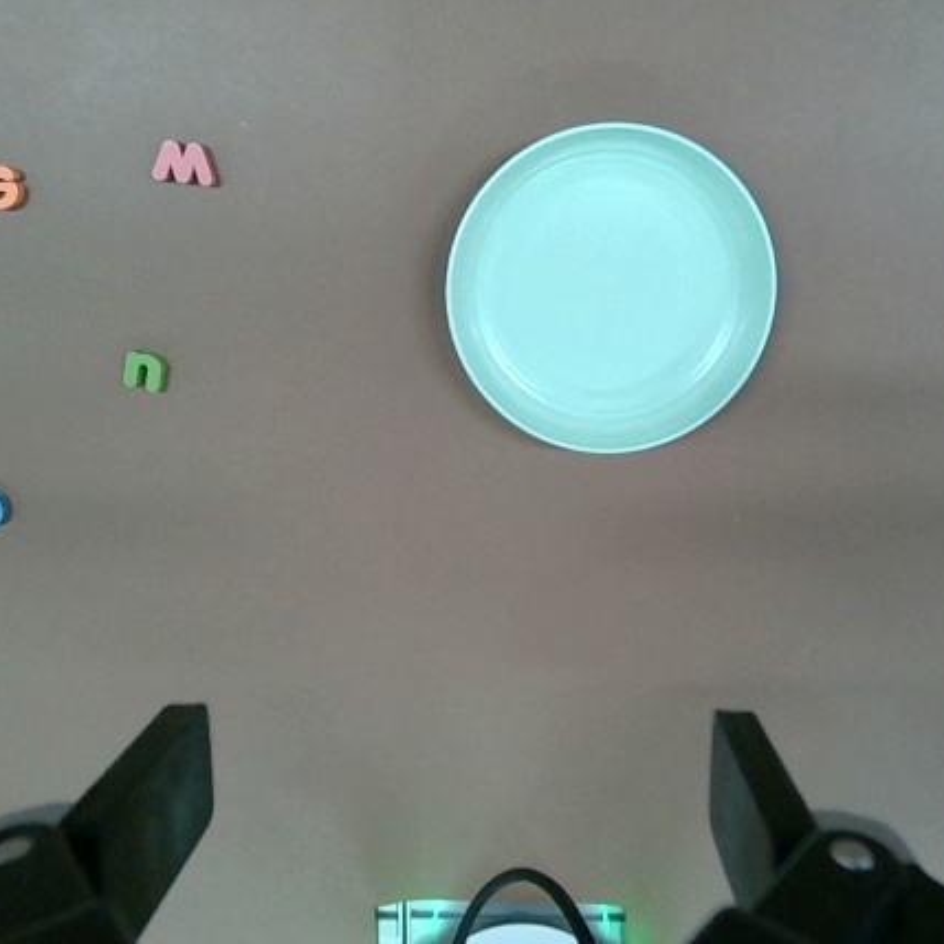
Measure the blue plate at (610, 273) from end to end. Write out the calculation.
True size ~ 19.7 cm
Opposite edges: (611, 124), (611, 452)
Apparent size = 452 - 124 = 328 px
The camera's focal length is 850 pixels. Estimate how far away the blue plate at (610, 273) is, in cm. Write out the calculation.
Distance = focal length * true size / apparent size = 850 * 19.7 / 328 = 51.1 cm
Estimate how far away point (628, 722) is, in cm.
61.3
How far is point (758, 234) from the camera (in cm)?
50.2
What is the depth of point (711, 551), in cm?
57.8
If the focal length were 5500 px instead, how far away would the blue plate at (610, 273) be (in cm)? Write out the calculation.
Distance = focal length * true size / apparent size = 5500 * 19.7 / 328 = 330.3 cm
